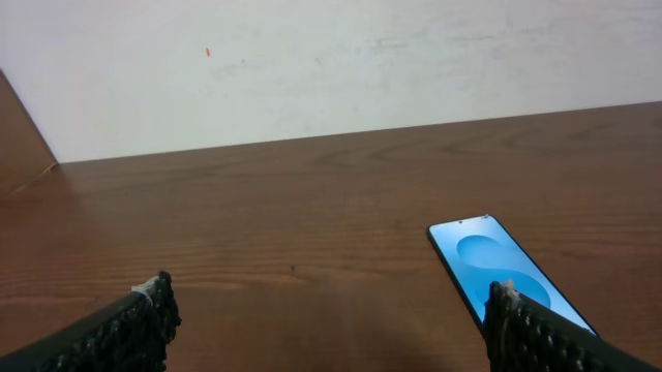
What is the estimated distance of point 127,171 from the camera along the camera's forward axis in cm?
58.0

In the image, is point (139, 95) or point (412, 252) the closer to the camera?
point (412, 252)

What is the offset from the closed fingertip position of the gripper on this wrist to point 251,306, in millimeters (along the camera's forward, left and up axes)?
(207, 73, -75)

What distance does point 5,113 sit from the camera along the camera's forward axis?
56.2cm

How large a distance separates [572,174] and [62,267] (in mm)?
626

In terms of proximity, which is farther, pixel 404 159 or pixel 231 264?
pixel 404 159

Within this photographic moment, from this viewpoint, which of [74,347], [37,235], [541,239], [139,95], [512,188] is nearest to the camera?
[74,347]

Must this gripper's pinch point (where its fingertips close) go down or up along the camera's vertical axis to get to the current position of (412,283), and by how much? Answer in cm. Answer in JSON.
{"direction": "down", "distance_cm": 5.5}

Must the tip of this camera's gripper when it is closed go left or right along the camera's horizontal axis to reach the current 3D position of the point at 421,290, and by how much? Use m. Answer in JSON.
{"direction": "right", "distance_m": 0.078}

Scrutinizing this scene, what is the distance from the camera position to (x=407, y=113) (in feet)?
1.956

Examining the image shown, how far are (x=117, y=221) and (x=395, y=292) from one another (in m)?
0.380

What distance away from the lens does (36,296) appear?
1.128 feet

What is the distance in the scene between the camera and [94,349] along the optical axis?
68 millimetres

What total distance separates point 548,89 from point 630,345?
0.471m

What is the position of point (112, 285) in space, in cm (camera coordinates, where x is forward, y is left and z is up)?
(34.5, 23.0, -10.3)

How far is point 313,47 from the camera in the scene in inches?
21.28

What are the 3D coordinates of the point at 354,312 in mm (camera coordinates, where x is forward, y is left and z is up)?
(285, -17, -108)

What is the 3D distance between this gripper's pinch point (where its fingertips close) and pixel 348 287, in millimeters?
223

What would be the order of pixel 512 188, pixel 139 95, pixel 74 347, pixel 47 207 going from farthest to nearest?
pixel 139 95
pixel 47 207
pixel 512 188
pixel 74 347

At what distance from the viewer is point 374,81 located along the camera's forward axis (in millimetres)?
568

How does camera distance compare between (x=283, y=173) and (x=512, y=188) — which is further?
(x=283, y=173)

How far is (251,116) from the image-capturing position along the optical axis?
0.597 metres

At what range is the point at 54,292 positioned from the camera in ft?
1.129

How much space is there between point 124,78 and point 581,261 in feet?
2.247

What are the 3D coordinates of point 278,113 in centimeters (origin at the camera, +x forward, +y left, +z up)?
(59.5, 9.8, 12.9)

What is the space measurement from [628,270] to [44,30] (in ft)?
2.690
